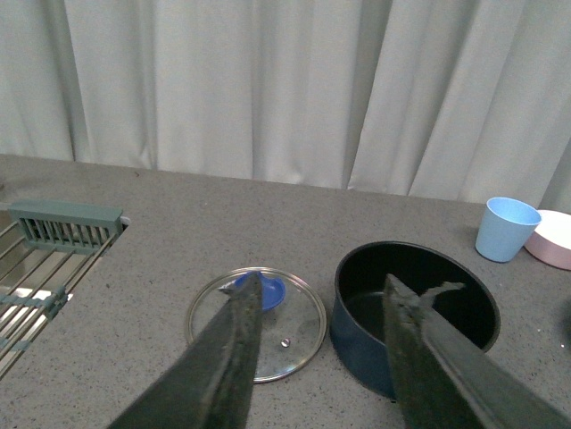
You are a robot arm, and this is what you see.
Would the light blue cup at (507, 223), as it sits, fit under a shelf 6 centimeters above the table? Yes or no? No.
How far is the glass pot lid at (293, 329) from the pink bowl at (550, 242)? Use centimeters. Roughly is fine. 42 centimeters.
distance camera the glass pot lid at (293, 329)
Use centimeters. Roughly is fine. 43 centimeters.
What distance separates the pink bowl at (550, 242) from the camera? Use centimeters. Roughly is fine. 54 centimeters.
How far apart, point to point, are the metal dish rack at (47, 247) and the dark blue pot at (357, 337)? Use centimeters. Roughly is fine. 57 centimeters.
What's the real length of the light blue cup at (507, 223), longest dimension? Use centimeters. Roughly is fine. 11 centimeters.
